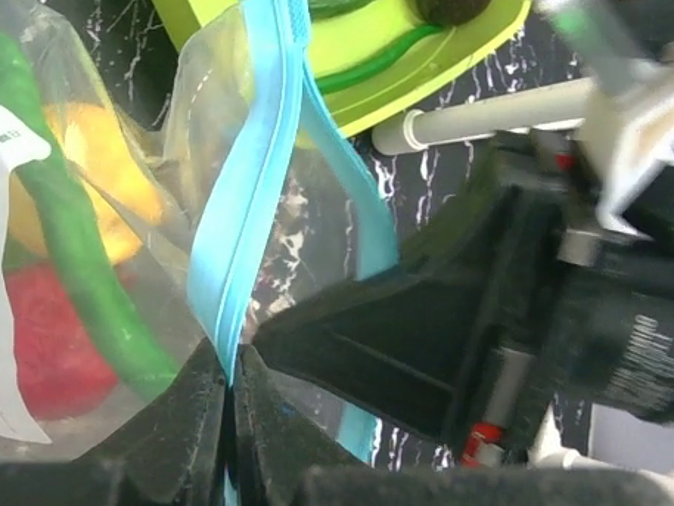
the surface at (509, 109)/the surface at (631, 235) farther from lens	The surface at (509, 109).
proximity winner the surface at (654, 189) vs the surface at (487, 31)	The surface at (654, 189).
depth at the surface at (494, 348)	200 millimeters.
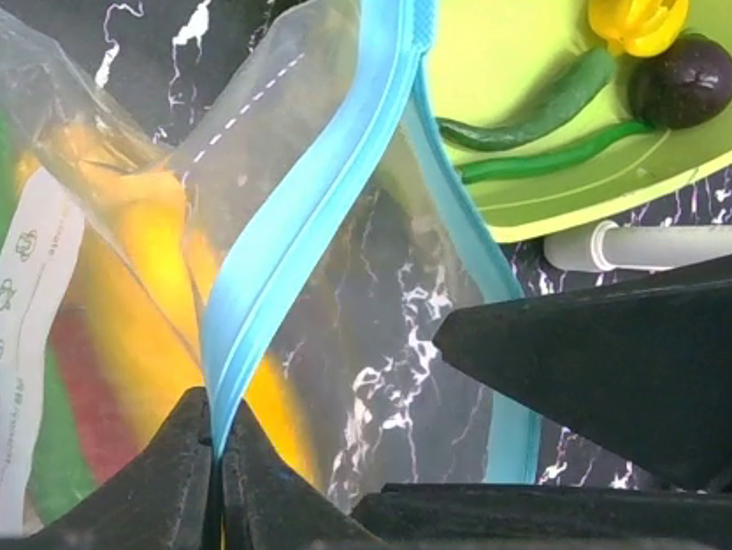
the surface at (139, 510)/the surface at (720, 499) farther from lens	The surface at (720, 499).
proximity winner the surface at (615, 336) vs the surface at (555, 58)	The surface at (615, 336).
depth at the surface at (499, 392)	206 millimeters.
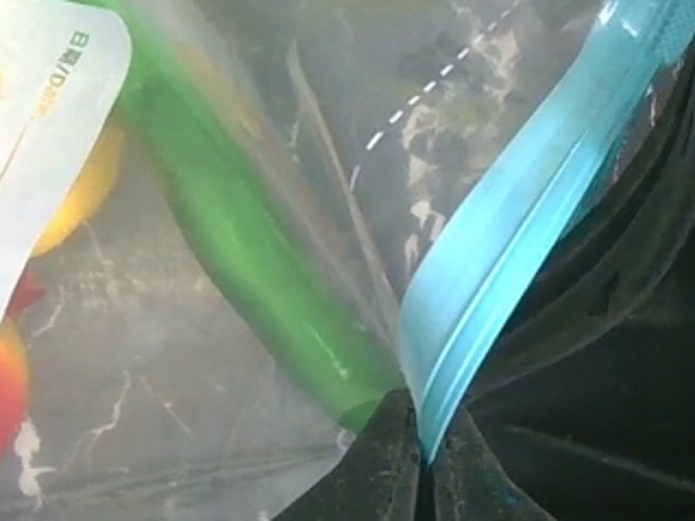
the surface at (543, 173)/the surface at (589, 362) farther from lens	The surface at (589, 362).
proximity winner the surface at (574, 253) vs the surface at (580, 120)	The surface at (580, 120).
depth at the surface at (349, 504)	96 millimeters.
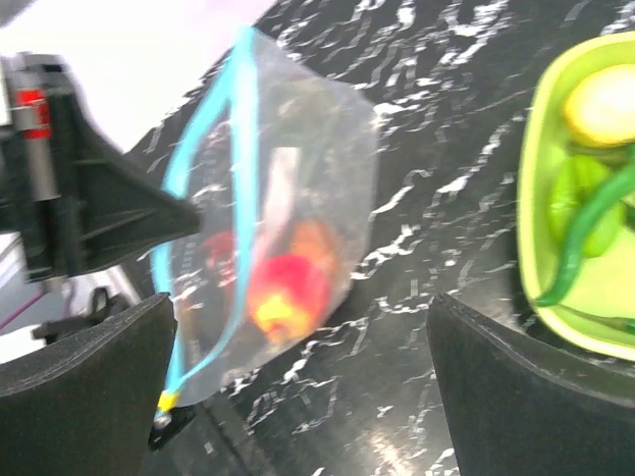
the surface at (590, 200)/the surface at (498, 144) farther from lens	The surface at (498, 144).
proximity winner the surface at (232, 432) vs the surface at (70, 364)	The surface at (70, 364).
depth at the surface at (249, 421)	482 millimeters.
